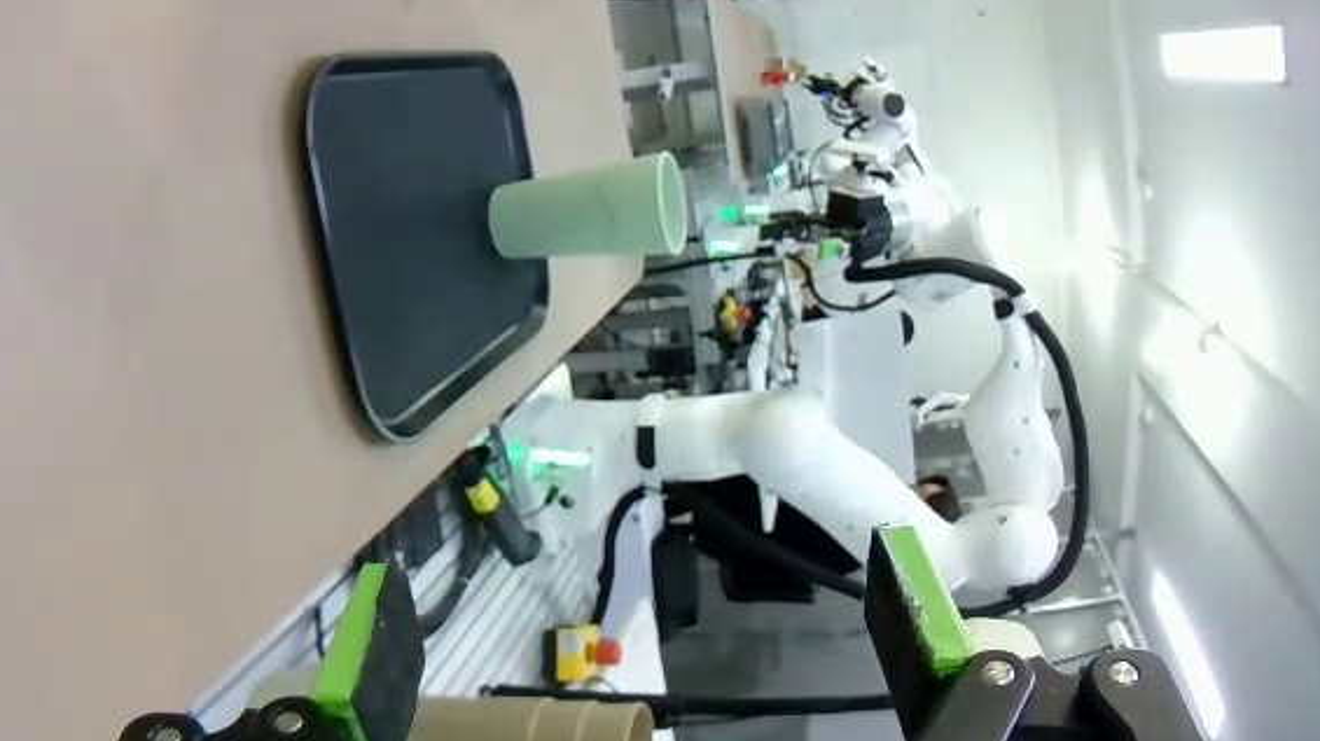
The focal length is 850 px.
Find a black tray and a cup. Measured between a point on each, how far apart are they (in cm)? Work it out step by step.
Black tray: pixel (412, 136), depth ≈ 63.3 cm
Cup: pixel (624, 206), depth ≈ 68.8 cm
Difference across the image ≈ 17.1 cm
Depth difference = 68.8 - 63.3 = 5.5 cm
Distance = √(difference across the image² + depth difference²) = √(17.1² + 5.5²) = 18.0 cm
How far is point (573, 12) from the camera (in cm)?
102.5
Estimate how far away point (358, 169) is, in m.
0.56
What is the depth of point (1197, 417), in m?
2.96
